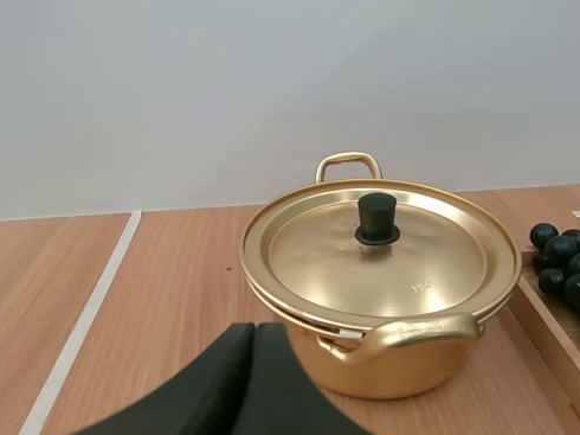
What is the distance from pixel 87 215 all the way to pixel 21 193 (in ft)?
0.218

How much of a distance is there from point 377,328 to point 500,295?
0.245 feet

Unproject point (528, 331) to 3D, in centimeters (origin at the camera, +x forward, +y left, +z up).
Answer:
(30.2, -16.2, -7.7)

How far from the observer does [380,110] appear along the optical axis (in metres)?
0.454

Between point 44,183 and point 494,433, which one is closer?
point 494,433

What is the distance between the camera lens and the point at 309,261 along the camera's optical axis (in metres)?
0.271

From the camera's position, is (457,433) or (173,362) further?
(173,362)

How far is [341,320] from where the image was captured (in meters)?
0.223

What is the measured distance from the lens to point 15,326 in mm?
348

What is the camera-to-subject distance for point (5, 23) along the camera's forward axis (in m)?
0.408

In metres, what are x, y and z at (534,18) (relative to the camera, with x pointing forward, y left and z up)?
(0.414, -0.223, 0.182)

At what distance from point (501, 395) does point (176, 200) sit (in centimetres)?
35.9

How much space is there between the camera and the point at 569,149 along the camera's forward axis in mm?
479

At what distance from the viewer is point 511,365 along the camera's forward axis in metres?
0.283

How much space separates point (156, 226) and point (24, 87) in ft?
0.569

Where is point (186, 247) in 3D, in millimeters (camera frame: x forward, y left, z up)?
(431, 96, -28)

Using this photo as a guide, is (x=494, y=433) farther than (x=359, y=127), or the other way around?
(x=359, y=127)

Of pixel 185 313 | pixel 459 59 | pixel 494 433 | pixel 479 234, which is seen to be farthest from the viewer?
pixel 459 59

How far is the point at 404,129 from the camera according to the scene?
465 millimetres

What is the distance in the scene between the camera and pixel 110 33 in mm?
413

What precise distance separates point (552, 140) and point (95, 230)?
0.481 m

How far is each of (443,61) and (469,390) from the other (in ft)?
0.990

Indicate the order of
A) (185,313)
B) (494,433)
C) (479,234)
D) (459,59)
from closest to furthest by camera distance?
(494,433) < (479,234) < (185,313) < (459,59)
